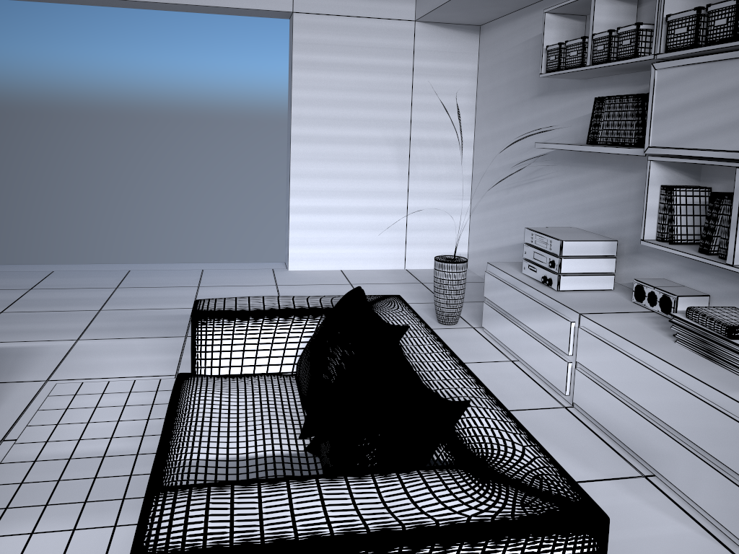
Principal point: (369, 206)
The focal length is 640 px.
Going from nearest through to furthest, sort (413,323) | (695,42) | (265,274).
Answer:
(413,323) < (695,42) < (265,274)

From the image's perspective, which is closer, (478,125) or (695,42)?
(695,42)

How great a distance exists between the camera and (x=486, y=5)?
479 centimetres

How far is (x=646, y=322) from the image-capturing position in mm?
2849

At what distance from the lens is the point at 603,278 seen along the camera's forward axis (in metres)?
3.37

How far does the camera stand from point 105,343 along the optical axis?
363 cm

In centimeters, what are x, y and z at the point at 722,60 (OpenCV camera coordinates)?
(134, -56, 242)

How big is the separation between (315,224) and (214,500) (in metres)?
4.43

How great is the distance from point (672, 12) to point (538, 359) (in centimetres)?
179

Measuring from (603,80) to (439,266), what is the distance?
1.51m

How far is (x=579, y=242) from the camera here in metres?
3.32

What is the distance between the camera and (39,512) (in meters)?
2.05

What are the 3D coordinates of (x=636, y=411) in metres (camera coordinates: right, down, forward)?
(1.04, 0.80, 2.49)

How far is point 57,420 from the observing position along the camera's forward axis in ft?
8.77

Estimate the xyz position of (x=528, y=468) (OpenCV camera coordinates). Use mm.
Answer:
(344, 567, 1374)

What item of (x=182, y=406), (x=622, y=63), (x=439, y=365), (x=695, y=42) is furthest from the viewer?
(x=622, y=63)

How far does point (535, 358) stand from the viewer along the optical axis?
10.9 ft

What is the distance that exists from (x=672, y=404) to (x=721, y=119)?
1.09 m

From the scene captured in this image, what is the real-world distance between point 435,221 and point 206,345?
3.63 meters

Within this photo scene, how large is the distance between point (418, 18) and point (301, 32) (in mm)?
1013

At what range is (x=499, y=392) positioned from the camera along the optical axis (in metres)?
3.13

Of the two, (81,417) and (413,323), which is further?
(81,417)

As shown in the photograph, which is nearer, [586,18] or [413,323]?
[413,323]
